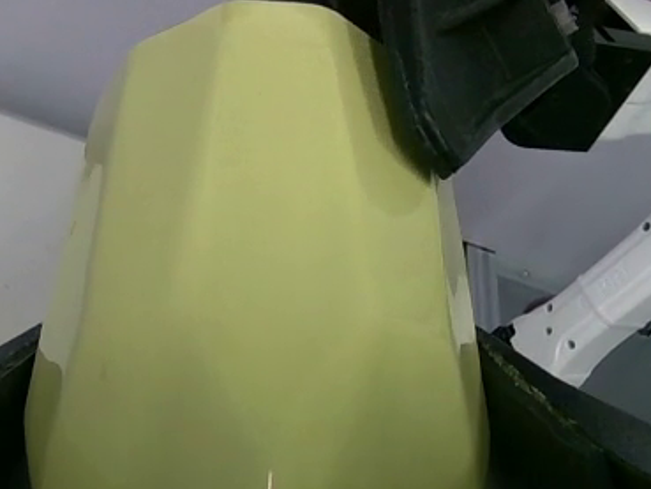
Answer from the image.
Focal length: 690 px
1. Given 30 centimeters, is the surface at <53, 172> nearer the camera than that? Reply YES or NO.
NO.
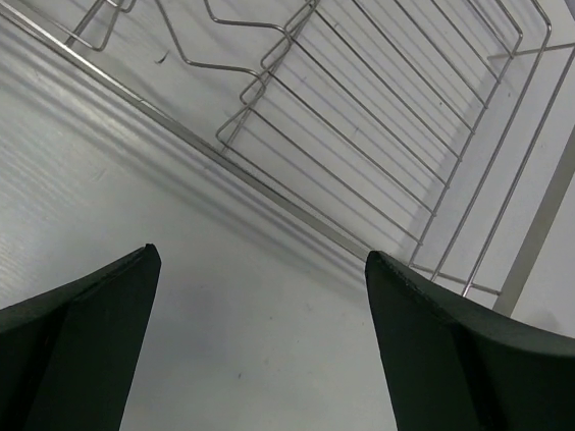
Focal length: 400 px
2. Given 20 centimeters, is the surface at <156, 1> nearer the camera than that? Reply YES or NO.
NO.
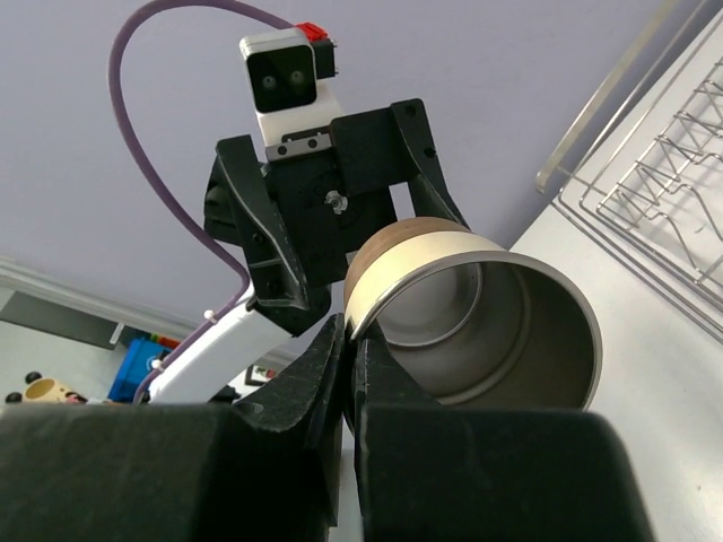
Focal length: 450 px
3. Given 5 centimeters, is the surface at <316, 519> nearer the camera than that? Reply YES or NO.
NO.
